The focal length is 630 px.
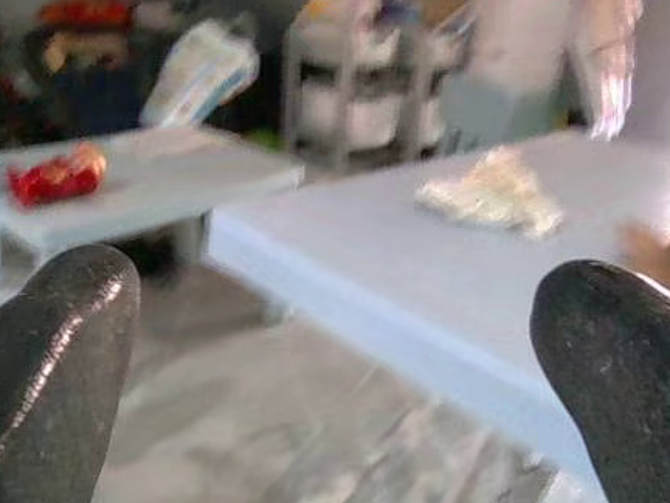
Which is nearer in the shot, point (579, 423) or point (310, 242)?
point (579, 423)

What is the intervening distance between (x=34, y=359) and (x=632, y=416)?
0.071 meters

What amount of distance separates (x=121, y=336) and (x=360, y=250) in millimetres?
417

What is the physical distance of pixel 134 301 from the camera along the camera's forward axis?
0.096 m

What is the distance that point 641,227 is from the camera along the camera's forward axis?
0.575 meters

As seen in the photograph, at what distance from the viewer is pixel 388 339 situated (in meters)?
0.422

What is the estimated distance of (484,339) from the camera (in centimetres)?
39.2

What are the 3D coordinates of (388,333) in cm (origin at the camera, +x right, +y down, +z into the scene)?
(3.4, 5.3, 42.1)

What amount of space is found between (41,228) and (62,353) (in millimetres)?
1152

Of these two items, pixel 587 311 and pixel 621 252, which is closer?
pixel 587 311

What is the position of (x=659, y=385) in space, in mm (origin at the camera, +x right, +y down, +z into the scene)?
(37, 15, 75)

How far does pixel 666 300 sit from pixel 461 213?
0.512m

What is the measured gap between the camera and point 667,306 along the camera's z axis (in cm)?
8.4

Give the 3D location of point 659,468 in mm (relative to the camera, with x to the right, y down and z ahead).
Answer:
(37, 25, 75)

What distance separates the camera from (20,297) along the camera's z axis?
77 mm

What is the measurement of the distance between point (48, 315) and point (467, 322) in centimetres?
36.0

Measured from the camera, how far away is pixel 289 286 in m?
0.486

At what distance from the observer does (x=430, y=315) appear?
16.32 inches

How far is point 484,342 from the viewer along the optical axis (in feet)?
1.272

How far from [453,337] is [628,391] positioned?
0.316 m
